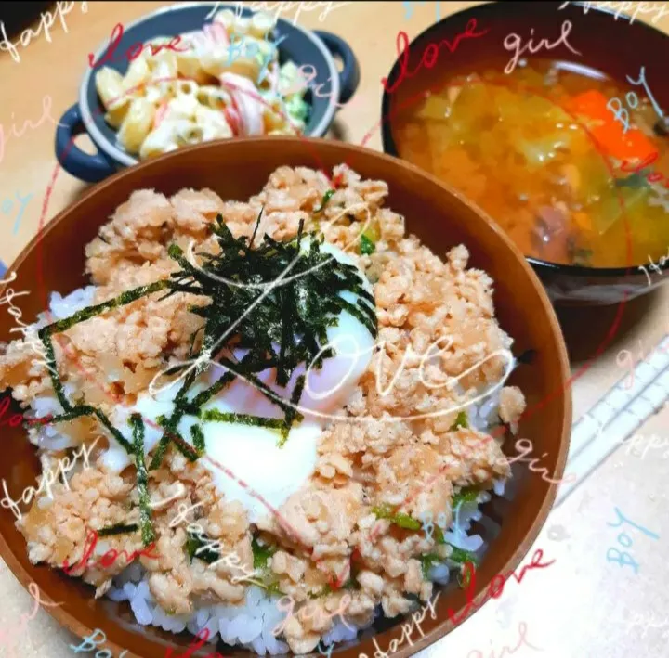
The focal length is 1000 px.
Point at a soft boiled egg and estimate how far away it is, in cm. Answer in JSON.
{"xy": [251, 444], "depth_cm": 29.1}
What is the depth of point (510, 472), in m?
0.305
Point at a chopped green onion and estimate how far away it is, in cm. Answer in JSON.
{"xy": [397, 517], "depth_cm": 28.2}
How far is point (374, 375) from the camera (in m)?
0.297
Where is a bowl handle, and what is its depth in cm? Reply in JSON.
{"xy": [75, 153], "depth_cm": 36.9}
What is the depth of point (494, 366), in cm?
31.3
